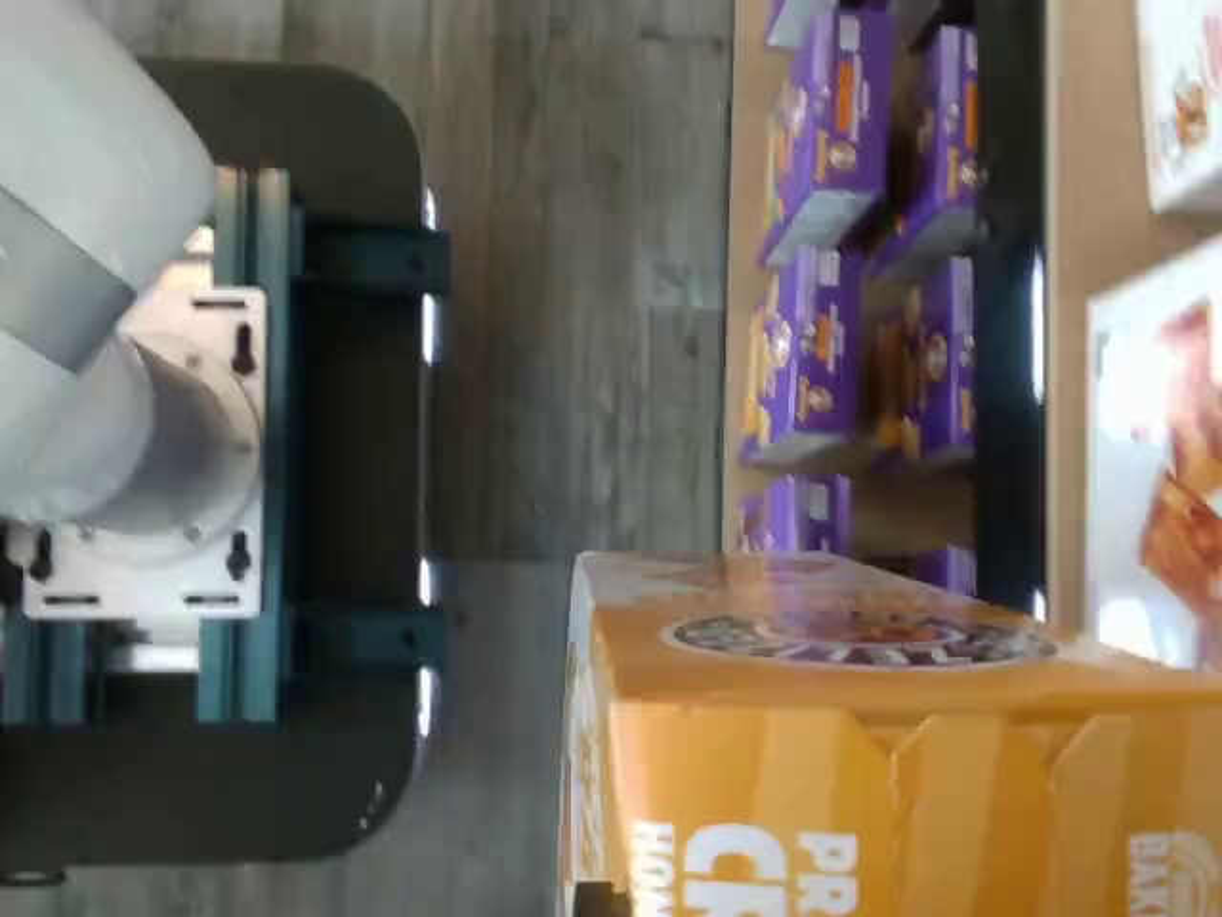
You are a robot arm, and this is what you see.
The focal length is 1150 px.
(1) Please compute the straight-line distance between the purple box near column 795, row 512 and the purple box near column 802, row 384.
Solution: 92 mm.
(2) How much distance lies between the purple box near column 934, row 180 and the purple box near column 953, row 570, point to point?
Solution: 295 mm.
